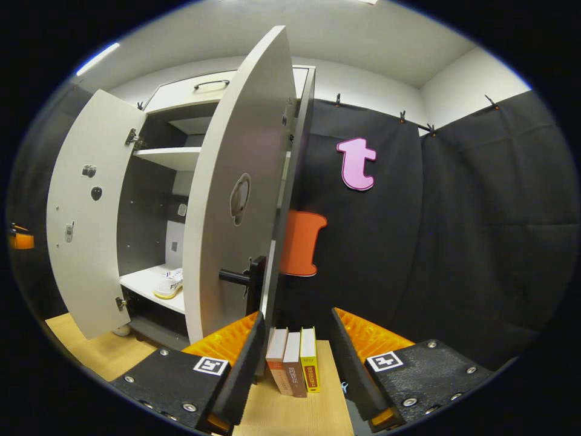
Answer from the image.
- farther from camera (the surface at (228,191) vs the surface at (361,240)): surface at (361,240)
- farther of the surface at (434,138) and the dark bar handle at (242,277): surface at (434,138)
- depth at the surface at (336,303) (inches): 27.5
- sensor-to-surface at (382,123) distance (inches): 27.7
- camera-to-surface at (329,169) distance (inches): 27.9
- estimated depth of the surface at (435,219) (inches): 24.3
